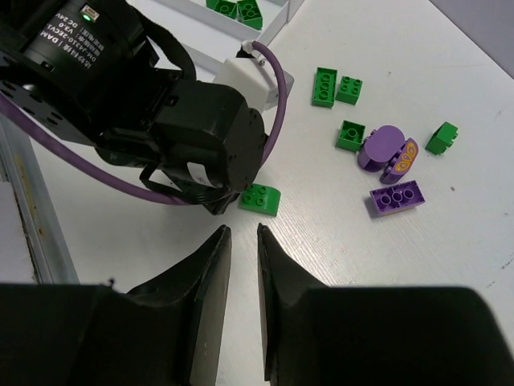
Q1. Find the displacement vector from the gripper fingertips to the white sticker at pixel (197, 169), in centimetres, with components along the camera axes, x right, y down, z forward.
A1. (-3.3, -3.5, 5.7)

